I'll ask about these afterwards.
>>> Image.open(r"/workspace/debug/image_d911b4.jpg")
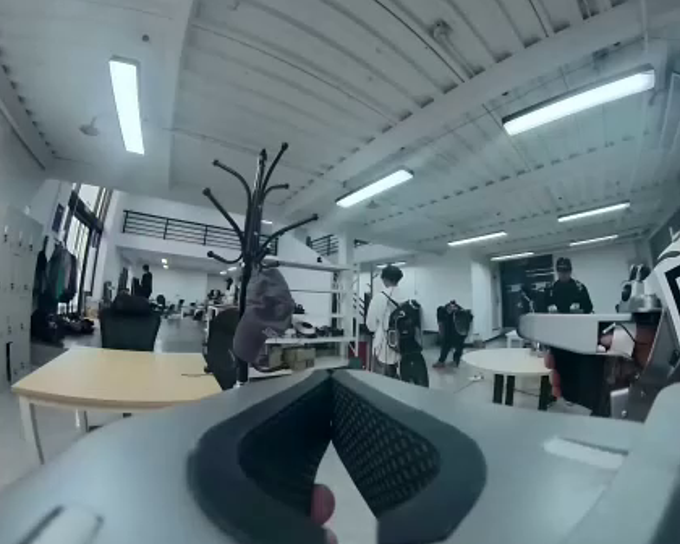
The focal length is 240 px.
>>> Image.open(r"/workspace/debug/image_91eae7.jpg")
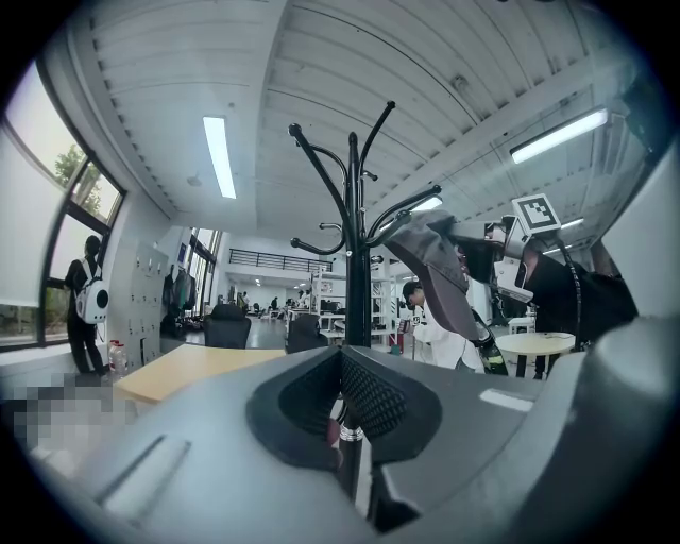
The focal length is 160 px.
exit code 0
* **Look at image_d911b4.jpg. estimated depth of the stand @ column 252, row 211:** 0.7 metres
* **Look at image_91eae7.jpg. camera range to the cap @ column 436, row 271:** 0.2 metres
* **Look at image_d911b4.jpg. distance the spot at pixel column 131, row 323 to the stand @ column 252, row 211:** 1.8 metres
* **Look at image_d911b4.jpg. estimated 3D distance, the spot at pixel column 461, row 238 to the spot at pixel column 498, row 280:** 1.7 metres
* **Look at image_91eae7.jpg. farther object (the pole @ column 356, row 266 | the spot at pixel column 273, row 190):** the spot at pixel column 273, row 190
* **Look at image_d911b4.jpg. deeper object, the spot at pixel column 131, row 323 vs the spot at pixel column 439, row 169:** the spot at pixel column 439, row 169
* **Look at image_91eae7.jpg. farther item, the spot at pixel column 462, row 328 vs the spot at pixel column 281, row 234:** the spot at pixel column 281, row 234
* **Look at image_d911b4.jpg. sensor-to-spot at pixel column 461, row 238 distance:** 4.8 metres
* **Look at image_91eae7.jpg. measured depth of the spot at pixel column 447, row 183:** 1.8 metres
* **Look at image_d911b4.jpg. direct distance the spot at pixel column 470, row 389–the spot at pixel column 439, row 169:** 3.0 metres
